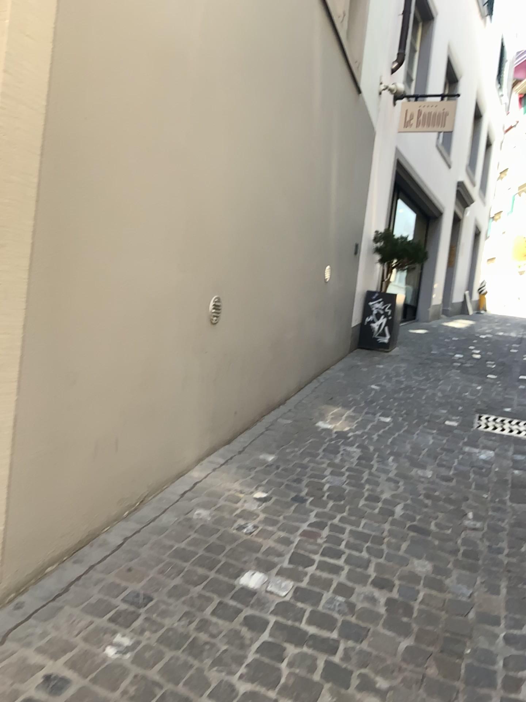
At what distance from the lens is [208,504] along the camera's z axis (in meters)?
2.73

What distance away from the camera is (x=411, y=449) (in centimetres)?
375

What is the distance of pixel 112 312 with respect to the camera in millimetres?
2271

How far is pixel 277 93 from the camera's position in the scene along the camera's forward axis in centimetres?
369

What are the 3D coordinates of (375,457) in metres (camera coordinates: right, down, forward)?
(0.67, 0.66, 3.56)

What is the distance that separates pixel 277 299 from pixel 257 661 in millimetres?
2801

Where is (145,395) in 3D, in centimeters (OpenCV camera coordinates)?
(-53, 20, 260)

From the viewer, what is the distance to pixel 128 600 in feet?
6.48

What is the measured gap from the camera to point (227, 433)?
3.62 meters

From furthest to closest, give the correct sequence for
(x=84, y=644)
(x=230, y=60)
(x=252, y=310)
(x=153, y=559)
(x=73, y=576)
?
(x=252, y=310) > (x=230, y=60) > (x=153, y=559) > (x=73, y=576) > (x=84, y=644)

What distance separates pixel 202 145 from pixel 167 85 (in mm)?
408

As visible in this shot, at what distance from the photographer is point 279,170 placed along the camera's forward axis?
13.0 ft

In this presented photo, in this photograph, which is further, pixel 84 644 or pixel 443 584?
pixel 443 584

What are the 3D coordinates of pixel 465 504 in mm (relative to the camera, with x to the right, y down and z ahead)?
(1019, 786, 2965)

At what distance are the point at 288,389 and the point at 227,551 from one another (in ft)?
8.18

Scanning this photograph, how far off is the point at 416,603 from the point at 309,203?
11.3 ft

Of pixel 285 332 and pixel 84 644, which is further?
pixel 285 332

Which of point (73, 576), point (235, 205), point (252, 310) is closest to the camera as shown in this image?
point (73, 576)

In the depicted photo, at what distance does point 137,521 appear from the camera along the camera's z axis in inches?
98.8

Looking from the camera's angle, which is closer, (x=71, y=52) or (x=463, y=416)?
(x=71, y=52)

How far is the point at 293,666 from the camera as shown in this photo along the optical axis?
5.74ft

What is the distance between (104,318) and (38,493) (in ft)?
2.20

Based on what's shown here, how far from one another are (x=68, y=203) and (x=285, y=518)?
5.34 feet
